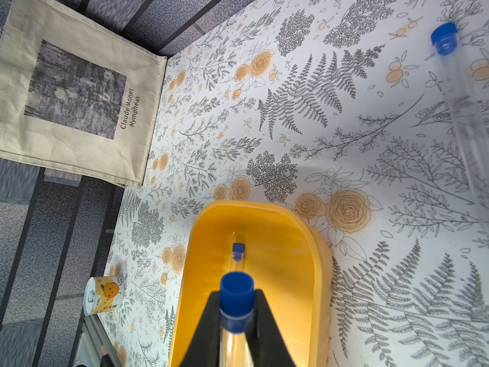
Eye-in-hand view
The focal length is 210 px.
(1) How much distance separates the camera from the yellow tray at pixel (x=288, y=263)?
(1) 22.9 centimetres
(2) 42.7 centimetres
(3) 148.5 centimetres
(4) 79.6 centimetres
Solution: (1)
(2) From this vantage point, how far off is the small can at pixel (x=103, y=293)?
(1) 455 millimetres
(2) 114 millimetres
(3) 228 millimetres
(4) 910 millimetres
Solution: (1)
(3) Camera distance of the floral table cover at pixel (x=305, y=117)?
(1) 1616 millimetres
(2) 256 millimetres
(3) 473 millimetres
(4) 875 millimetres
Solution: (2)
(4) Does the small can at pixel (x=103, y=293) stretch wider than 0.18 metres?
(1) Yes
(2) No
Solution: (2)
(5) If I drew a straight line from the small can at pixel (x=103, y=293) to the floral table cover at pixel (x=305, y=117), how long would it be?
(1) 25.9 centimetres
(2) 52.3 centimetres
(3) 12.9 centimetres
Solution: (2)
